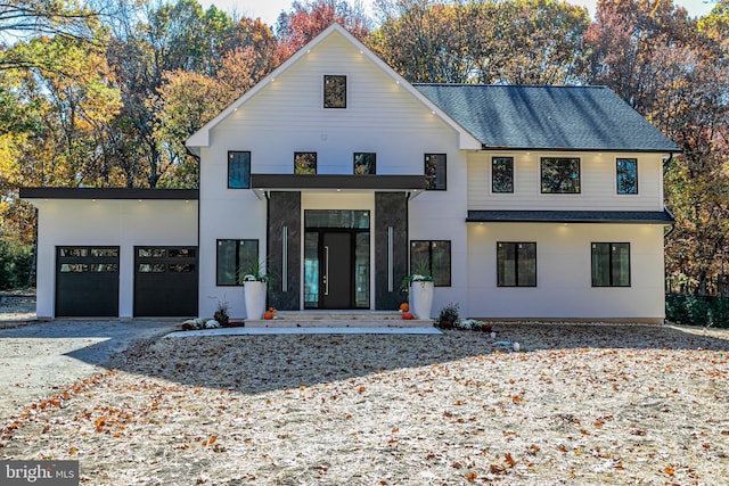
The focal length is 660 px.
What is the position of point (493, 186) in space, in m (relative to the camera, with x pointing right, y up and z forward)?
(3.90, 1.72, 19.97)

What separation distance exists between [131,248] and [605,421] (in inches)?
640

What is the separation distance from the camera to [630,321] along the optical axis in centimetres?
1991

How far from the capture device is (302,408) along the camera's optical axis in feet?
26.4

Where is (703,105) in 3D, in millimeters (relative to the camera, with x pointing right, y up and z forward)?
(14857, 6043, 29016)

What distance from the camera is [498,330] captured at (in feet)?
54.7

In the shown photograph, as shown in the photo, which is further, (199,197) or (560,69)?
(560,69)

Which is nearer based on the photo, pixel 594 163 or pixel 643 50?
pixel 594 163

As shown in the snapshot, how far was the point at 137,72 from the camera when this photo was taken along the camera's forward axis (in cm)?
3497

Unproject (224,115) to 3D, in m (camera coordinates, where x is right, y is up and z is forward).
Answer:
(-3.92, 3.58, 18.58)

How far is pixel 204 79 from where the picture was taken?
3164cm

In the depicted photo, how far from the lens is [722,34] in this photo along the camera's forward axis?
31.1m

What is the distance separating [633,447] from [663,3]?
35415 mm

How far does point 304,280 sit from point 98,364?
758cm

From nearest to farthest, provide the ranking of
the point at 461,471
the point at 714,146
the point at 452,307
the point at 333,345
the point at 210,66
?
1. the point at 461,471
2. the point at 333,345
3. the point at 452,307
4. the point at 714,146
5. the point at 210,66

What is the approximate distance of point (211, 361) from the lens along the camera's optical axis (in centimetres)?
1144

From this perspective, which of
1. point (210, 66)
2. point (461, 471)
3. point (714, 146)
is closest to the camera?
point (461, 471)

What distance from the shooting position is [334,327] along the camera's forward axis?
638 inches

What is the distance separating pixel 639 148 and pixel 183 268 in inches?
561

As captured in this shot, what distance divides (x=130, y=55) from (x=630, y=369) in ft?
105

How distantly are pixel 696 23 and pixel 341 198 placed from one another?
86.7ft

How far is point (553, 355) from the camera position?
11781 mm

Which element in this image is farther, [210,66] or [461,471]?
[210,66]
